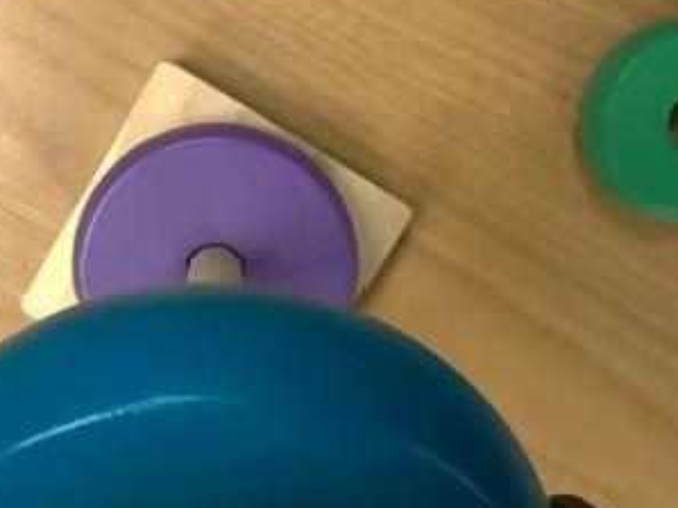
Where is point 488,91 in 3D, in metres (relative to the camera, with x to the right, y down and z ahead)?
(0.045, -0.049, 0.275)

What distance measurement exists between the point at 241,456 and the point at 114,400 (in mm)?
12

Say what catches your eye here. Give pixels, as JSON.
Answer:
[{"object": "purple ring", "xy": [198, 189]}, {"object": "dark blue ring", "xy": [207, 475]}, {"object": "peg", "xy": [212, 268]}]

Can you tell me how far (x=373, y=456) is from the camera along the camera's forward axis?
0.077 m

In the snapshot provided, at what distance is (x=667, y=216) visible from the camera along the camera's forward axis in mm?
275

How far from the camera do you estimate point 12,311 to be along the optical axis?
264 mm

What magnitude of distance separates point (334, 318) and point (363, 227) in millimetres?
173

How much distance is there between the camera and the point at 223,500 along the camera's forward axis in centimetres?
7.6

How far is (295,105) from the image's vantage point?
26.7 cm

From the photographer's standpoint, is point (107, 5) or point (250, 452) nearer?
point (250, 452)

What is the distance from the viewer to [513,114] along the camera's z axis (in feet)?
0.910

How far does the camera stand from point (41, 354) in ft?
0.252

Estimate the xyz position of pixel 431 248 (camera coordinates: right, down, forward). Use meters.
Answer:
(0.028, -0.002, 0.281)

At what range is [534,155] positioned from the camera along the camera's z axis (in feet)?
0.921

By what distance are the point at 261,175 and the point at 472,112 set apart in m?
0.078

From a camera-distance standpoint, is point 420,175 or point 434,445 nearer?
point 434,445

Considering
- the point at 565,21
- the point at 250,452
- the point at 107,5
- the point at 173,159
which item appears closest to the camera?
the point at 250,452

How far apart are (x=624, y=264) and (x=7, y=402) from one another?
247mm
